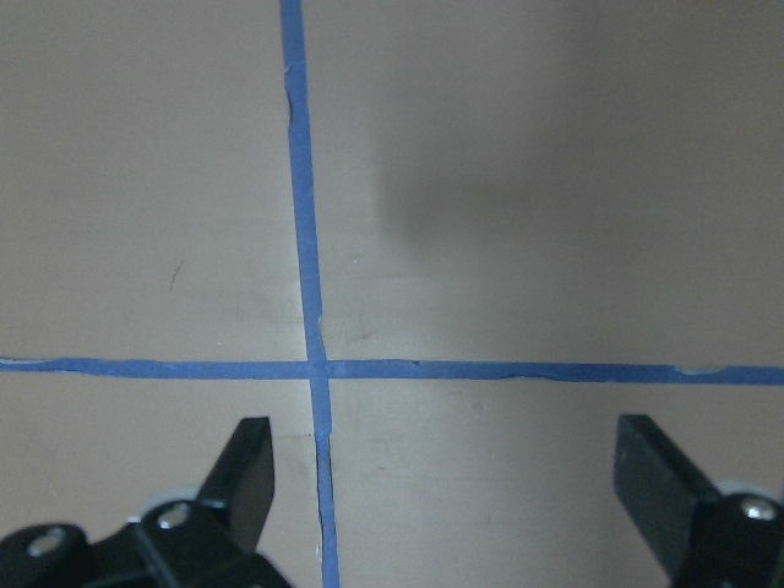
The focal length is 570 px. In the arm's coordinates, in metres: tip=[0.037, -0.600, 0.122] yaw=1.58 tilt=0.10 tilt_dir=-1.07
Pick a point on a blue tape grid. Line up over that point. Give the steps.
Blue tape grid: at (316, 370)
Going straight down, the gripper lands at: (453, 306)
Error right in the picture ≈ -0.070 m
Error up in the picture ≈ -0.035 m
Picture right, in the arm's axes = (cos(yaw), sin(yaw)) = (cos(1.58), sin(1.58)) = (-0.009, 1.000)
Picture up, in the arm's axes = (-sin(yaw), cos(yaw)) = (-1.000, -0.009)
Move = error right × picture right + error up × picture up = -0.070 × (-0.009, 1.000) + (-0.035) × (-1.000, -0.009) = (0.036, -0.070) m
Target = tip + move = (0.037, -0.600) + (0.036, -0.070) = (0.073, -0.670) m
Distance to move = √(0.036² + (-0.070)²) = 0.079 m
Lined up before the move (within 0.02 m)? 0.079 ≥ 0.02, so no
